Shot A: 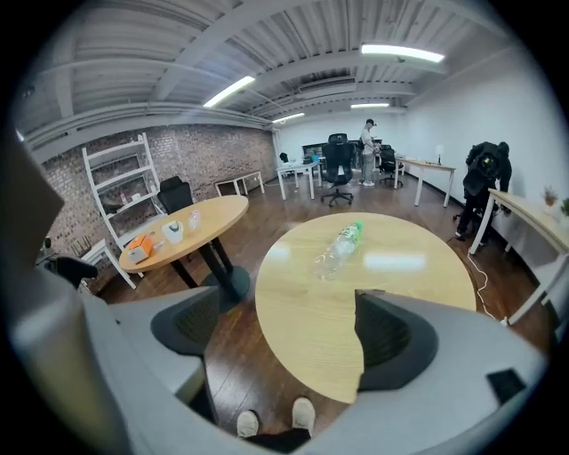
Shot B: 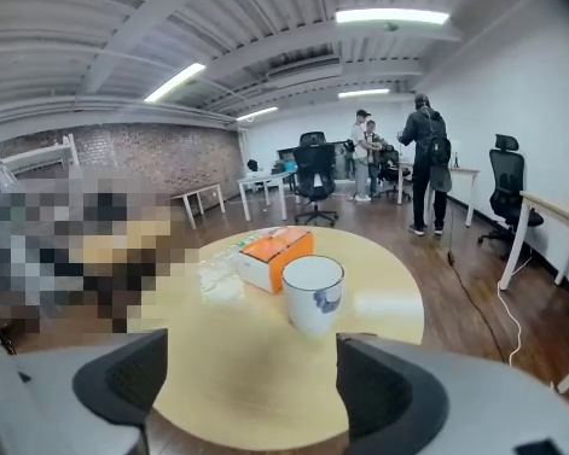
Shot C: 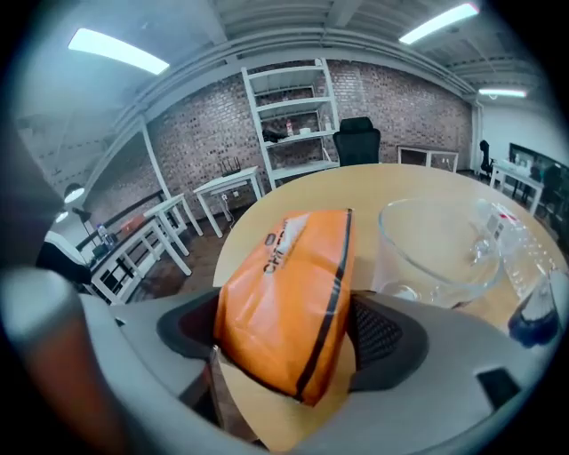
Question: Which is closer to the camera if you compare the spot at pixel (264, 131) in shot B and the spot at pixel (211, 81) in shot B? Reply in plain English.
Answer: Going with the spot at pixel (211, 81) in shot B.

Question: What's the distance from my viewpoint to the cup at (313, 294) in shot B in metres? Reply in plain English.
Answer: Estimated at 0.19 m.

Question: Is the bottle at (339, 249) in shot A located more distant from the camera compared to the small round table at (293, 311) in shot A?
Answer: Yep.

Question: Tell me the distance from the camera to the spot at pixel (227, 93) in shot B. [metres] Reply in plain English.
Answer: I'd estimate 3.94 m.

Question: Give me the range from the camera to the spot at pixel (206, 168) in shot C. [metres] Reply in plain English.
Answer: About 2.14 m.

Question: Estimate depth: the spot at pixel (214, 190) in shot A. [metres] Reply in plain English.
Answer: Around 3.32 m.

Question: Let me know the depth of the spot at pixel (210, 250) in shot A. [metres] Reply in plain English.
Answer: Looks like 0.78 m.

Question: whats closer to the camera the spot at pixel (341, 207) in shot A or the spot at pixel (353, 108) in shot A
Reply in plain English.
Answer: The spot at pixel (341, 207) in shot A, by the look of it.

